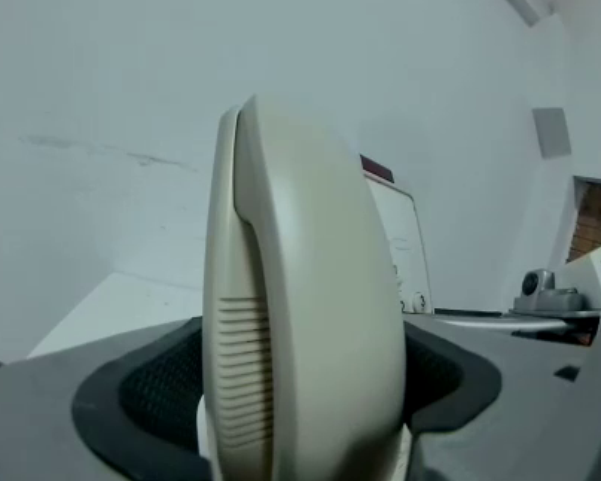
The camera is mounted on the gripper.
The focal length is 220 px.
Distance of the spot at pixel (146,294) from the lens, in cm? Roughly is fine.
44cm

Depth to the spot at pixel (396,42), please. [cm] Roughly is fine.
44cm

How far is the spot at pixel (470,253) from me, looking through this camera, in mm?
730mm

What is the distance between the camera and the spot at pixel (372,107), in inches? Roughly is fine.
19in

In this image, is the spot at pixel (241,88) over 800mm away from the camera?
no

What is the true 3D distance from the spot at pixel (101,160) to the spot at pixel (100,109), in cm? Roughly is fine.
12cm

